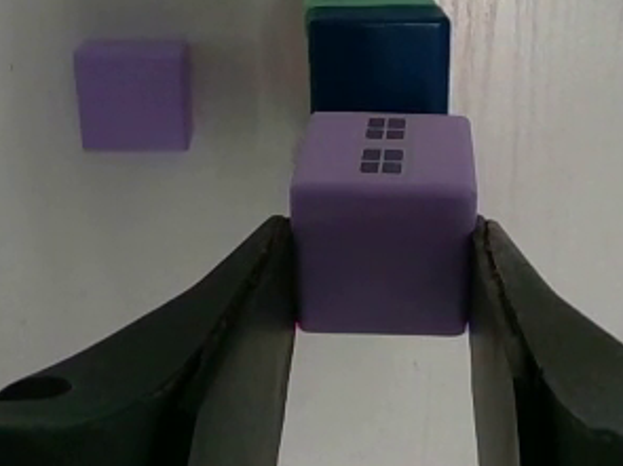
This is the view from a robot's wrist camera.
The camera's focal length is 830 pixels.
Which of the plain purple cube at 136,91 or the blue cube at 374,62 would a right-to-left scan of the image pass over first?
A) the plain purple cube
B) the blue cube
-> B
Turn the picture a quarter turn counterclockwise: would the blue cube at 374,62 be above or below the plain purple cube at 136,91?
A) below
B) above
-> B
